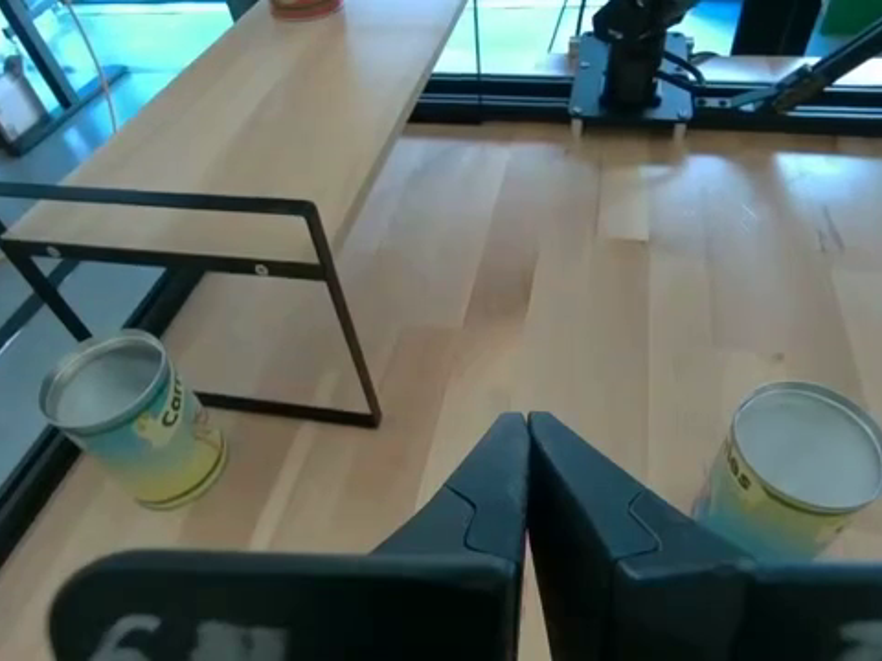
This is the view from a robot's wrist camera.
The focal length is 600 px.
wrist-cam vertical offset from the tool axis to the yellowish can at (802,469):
4 inches down.
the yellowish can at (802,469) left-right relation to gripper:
Right.
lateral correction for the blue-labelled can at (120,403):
Left.
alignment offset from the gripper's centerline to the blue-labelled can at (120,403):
8 inches left, 4 inches down.
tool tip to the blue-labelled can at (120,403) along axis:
8 inches.
